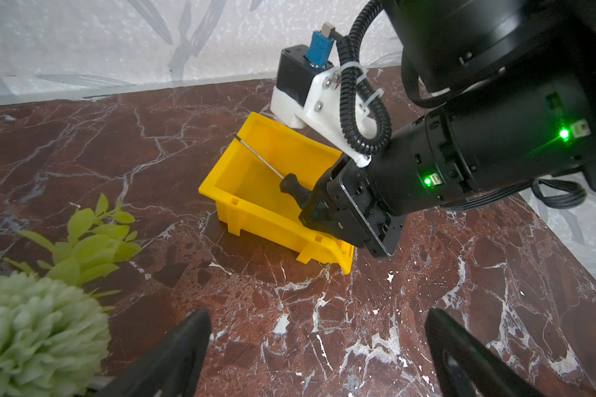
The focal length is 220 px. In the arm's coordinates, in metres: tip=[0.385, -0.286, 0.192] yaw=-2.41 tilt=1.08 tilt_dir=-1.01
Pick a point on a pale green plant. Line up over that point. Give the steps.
Pale green plant: at (99, 244)
Where the gripper would land: (268, 340)
Offset right in the picture ≈ -0.123 m
Offset up in the picture ≈ 0.043 m
Picture right, in the arm's axes = (cos(yaw), sin(yaw)) = (cos(-2.41), sin(-2.41)) = (-0.744, -0.668)
Picture up, in the arm's axes = (-sin(yaw), cos(yaw)) = (0.668, -0.744)
Move = offset right * picture right + offset up * picture up = -0.123 * (-0.744, -0.668) + 0.043 * (0.668, -0.744) = (0.120, 0.050) m
New position = tip + move = (0.385, -0.286) + (0.120, 0.050) = (0.505, -0.236) m
Distance to move = sqrt(0.120^2 + 0.050^2) = 0.130 m
Lined up before the move (within 0.02 m)? 0.130 >= 0.02, so no
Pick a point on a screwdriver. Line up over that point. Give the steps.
Screwdriver: at (291, 187)
Where the gripper would land: (268, 340)
Offset right in the picture ≈ -0.001 m
Offset up in the picture ≈ 0.130 m
Picture right, in the arm's axes = (cos(yaw), sin(yaw)) = (cos(-2.41), sin(-2.41)) = (-0.744, -0.668)
Picture up, in the arm's axes = (-sin(yaw), cos(yaw)) = (0.668, -0.744)
Move = offset right * picture right + offset up * picture up = -0.001 * (-0.744, -0.668) + 0.130 * (0.668, -0.744) = (0.088, -0.096) m
New position = tip + move = (0.385, -0.286) + (0.088, -0.096) = (0.473, -0.382) m
Distance to move = sqrt(0.088^2 + (-0.096)^2) = 0.130 m
Lined up before the move (within 0.02 m)? 0.130 >= 0.02, so no
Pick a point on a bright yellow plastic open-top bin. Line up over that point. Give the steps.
Bright yellow plastic open-top bin: at (255, 208)
Where the gripper would land: (268, 340)
Offset right in the picture ≈ -0.034 m
Offset up in the picture ≈ 0.100 m
Picture right, in the arm's axes = (cos(yaw), sin(yaw)) = (cos(-2.41), sin(-2.41)) = (-0.744, -0.668)
Picture up, in the arm's axes = (-sin(yaw), cos(yaw)) = (0.668, -0.744)
Move = offset right * picture right + offset up * picture up = -0.034 * (-0.744, -0.668) + 0.100 * (0.668, -0.744) = (0.092, -0.052) m
New position = tip + move = (0.385, -0.286) + (0.092, -0.052) = (0.477, -0.338) m
Distance to move = sqrt(0.092^2 + (-0.052)^2) = 0.106 m
Lined up before the move (within 0.02 m)? 0.106 >= 0.02, so no
